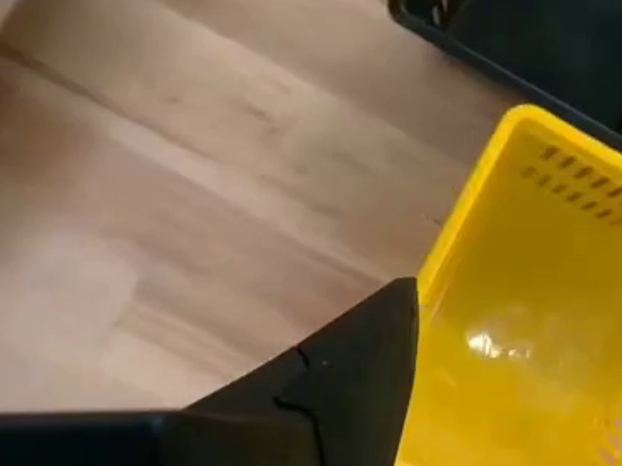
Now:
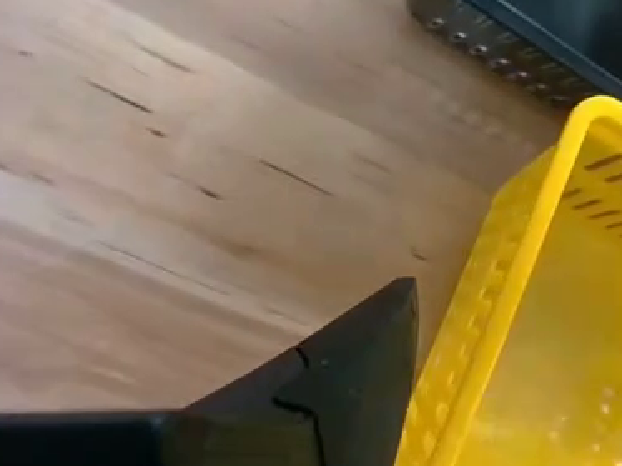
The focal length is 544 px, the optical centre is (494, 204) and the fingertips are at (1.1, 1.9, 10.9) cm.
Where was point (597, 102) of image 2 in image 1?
[523, 108]
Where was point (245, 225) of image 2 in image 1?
[322, 192]
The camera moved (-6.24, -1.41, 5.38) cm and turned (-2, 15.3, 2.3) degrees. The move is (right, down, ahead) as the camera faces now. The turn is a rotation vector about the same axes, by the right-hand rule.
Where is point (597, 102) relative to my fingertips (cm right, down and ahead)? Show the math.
Same point in image 1: (523, 108)
Lens distortion: small
With the camera's turn undone = (523, 108) rotated by (2, -15.3, -2.3) degrees = (371, 88)
Shift in x = 371 - 597 = -226 px
Pixels from centre = 371 - 494 = -123 px
Depth = (focal length * move right - pixels from centre * move ahead) / shift = (544 * (-6.24) - (-123) * 5.38) / (-226) = (-3394.56 - (-661.74)) / (-226) = -2732.82 / (-226) = 12.1 cm
Right of the camera = (x - centre x) * depth / focal length = (597 - 494) * 12.1 / 544 = 2.3 cm
Down from the camera = (y - centre y) * depth / focal length = (102 - 204) * 12.1 / 544 = -2.3 cm
From the fingertips = (right, down, depth) - fingertips = (2.3, -2.3, 12.1) - (1.1, 1.9, 10.9) = (1.2, -4.2, 1.2) cm
If I closed now, would that point be between the fingertips? no
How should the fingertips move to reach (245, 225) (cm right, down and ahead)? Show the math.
Same point in image 1: (322, 192)
Lens distortion: small
With the camera's turn undone = (322, 192) rotated by (2, -15.3, -2.3) degrees = (142, 181)
Shift in x = 142 - 245 = -103 px
Pixels from centre = 142 - 494 = -352 px
Depth = (focal length * move right - pixels from centre * move ahead) / shift = (544 * (-6.24) - (-352) * 5.38) / (-103) = (-3394.56 - (-1893.76)) / (-103) = -1500.8 / (-103) = 14.6 cm
Right of the camera = (x - centre x) * depth / focal length = (245 - 494) * 14.6 / 544 = -6.7 cm
Down from the camera = (y - centre y) * depth / focal length = (225 - 204) * 14.6 / 544 = 0.6 cm
From the fingertips = (right, down, depth) - fingertips = (-6.7, 0.6, 14.6) - (1.1, 1.9, 10.9) = (-7.8, -1.3, 3.7) cm
If I closed now, would that point be between the fingertips? no
